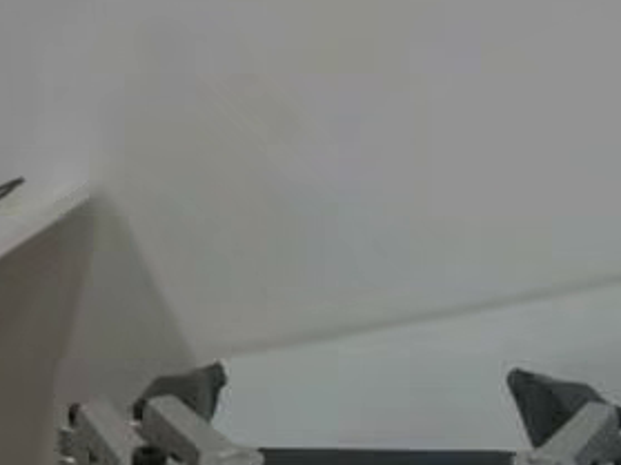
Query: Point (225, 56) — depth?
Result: 665mm
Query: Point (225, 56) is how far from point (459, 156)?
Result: 231mm
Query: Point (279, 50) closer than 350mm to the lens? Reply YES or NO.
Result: NO
